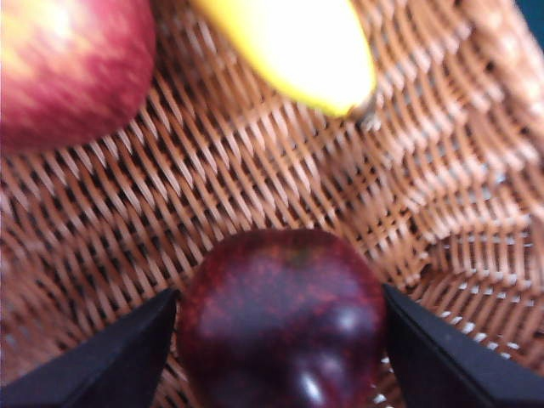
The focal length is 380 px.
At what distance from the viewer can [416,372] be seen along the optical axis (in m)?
0.10

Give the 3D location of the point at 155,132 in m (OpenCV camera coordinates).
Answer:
(-0.047, -0.027, 0.146)

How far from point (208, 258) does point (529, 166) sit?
3.81 inches

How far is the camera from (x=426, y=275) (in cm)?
15.6

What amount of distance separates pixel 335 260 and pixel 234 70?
3.44 inches

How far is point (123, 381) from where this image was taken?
0.295 ft

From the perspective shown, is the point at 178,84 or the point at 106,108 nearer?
the point at 106,108

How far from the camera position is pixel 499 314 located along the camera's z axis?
129 millimetres

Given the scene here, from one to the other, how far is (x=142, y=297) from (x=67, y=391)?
7.6 cm

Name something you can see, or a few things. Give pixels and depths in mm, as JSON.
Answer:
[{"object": "wicker basket", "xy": [256, 178], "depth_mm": 151}, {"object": "plum", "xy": [280, 323], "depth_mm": 90}, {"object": "yellow banana", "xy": [297, 47], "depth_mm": 113}, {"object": "red apple", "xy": [69, 69], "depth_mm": 88}]

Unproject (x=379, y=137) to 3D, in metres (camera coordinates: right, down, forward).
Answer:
(0.039, -0.026, 0.148)

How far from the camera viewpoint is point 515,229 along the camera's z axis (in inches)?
4.90

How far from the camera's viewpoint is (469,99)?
117 mm

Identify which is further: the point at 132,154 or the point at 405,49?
the point at 132,154

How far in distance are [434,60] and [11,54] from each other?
11.1 cm

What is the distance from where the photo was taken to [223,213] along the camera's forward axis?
0.15m

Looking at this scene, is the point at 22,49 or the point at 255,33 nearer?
the point at 22,49

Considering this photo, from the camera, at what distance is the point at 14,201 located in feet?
0.45
